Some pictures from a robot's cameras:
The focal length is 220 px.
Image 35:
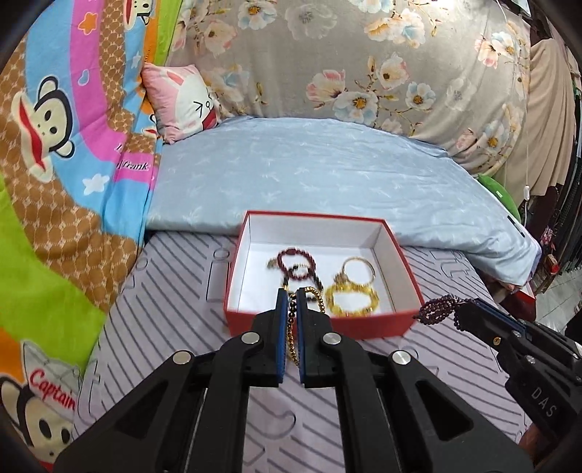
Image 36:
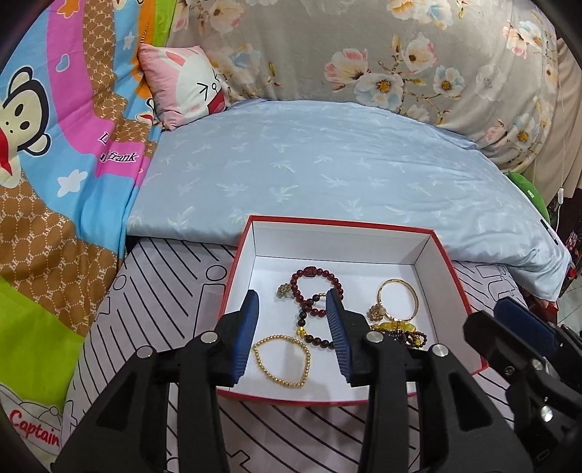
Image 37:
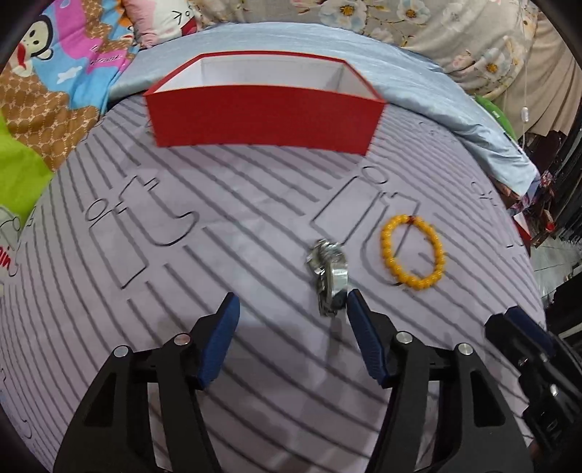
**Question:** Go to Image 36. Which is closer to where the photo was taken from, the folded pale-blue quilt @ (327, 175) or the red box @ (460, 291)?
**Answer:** the red box

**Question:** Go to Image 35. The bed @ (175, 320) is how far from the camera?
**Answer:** It's roughly 24.8 centimeters from the lens.

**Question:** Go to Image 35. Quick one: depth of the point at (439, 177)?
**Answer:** Looks like 70.4 centimeters.

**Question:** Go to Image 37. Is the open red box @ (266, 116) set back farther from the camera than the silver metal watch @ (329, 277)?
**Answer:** Yes

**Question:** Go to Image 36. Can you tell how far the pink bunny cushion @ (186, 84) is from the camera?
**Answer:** Roughly 55.6 centimeters from the viewpoint.

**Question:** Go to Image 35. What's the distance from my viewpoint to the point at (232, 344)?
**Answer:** 7.5 centimeters, roughly.

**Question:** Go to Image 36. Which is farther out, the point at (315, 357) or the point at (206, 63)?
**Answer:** That's the point at (206, 63).

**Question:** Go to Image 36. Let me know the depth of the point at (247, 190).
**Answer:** Close to 32.8 centimeters.

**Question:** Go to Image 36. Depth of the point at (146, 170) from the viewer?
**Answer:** Maybe 37.0 centimeters.

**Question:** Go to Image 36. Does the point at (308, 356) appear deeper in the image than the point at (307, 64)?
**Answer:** No

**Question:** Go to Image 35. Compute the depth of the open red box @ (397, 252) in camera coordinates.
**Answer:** Close to 30.4 centimeters.

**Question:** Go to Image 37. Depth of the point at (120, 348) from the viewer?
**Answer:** 6.0 centimeters from the camera.

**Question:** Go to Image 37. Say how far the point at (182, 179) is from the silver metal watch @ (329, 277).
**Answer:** Best guess: 14.4 centimeters.

